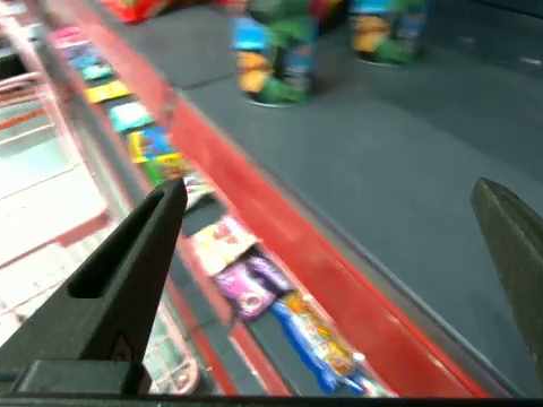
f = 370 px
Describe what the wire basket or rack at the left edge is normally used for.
It is normally used for holding or carrying items.
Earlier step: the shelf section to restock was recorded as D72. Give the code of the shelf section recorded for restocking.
Section D72
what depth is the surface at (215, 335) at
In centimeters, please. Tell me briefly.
It's about 105.2 cm away.
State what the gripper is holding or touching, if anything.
The gripper isn't holding anything; its jaws are open and empty.
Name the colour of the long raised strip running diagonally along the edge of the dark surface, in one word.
Red
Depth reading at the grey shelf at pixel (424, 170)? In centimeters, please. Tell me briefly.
The grey shelf at pixel (424, 170) sits about 26.3 cm away.
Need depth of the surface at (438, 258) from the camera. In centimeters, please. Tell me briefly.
It's roughly 20.5 cm from the lens.
